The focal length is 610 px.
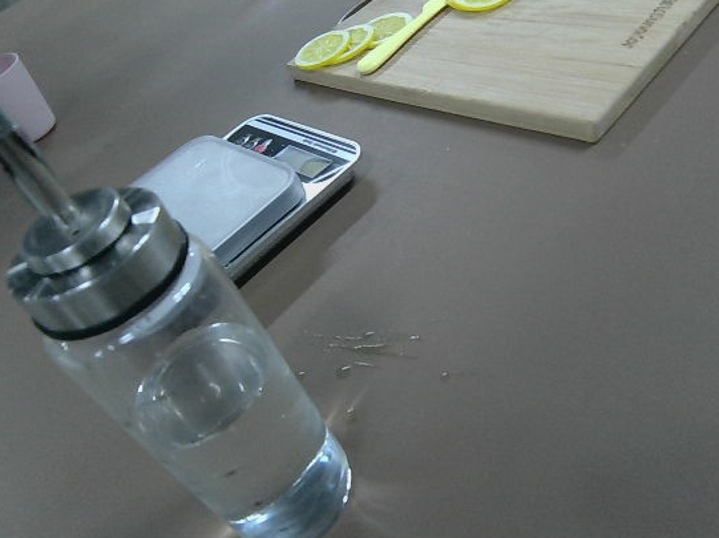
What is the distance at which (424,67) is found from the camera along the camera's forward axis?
1.649 ft

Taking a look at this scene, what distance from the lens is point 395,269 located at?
37.6 centimetres

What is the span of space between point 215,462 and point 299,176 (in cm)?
25.8

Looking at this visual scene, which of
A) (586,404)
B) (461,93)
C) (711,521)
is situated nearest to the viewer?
(711,521)

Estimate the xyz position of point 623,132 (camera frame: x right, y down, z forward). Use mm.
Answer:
(171, -88, 390)

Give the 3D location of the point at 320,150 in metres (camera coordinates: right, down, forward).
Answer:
(-0.029, -0.088, 0.458)

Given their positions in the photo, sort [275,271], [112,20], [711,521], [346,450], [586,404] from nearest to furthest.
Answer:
1. [711,521]
2. [586,404]
3. [346,450]
4. [275,271]
5. [112,20]

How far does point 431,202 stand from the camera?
407 mm

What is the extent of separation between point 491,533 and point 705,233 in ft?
0.625

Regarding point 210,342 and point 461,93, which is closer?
point 210,342

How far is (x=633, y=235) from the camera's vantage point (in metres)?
0.330

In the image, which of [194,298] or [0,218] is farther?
[0,218]

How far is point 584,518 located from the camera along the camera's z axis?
24.3 cm

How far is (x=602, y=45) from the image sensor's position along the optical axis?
0.436 metres

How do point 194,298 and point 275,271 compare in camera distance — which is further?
point 275,271

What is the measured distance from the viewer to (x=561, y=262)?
335 mm

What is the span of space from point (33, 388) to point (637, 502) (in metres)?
0.369

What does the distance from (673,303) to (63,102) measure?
759mm

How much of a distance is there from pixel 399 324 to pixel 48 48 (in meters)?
0.908

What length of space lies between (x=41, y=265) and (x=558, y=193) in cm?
29.1

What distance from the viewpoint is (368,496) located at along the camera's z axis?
0.282 meters

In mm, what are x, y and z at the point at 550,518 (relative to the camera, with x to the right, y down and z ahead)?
(77, 101, 247)

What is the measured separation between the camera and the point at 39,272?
18.2cm
